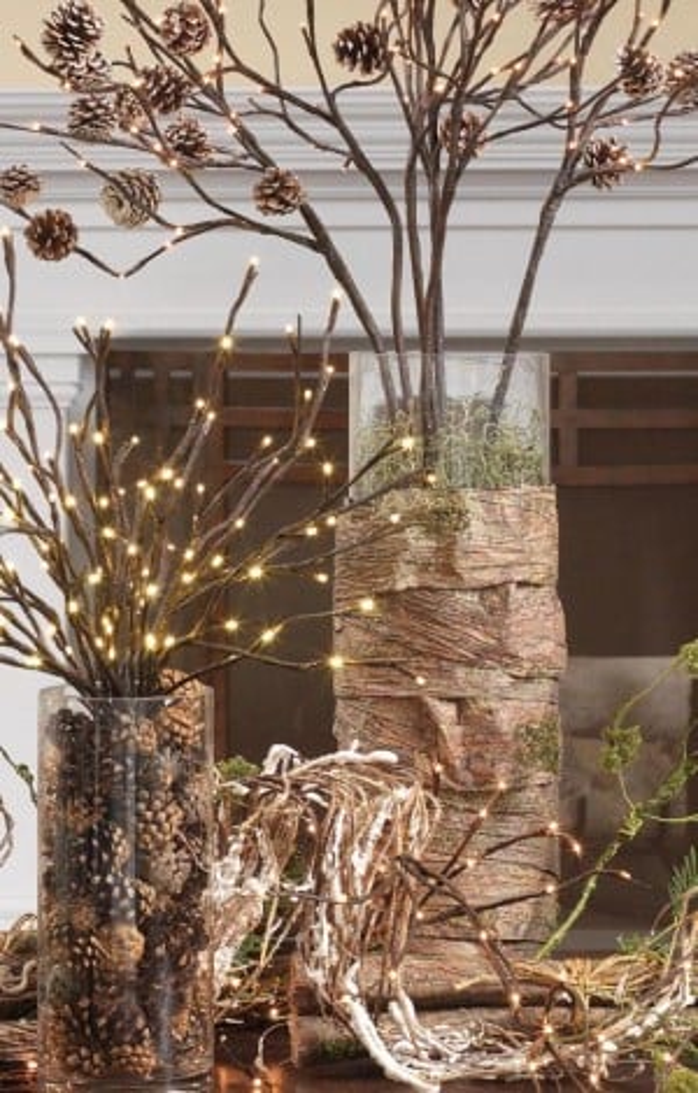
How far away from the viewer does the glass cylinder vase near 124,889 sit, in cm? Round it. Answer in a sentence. The glass cylinder vase near 124,889 is at a depth of 225 cm.
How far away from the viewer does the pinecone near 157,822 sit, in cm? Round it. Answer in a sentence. The pinecone near 157,822 is at a depth of 227 cm.
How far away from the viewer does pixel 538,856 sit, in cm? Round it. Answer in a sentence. Pixel 538,856 is at a depth of 260 cm.
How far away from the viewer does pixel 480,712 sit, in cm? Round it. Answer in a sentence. Pixel 480,712 is at a depth of 259 cm.
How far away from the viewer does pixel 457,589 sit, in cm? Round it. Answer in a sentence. Pixel 457,589 is at a depth of 260 cm.
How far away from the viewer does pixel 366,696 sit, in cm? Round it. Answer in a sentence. Pixel 366,696 is at a depth of 261 cm.
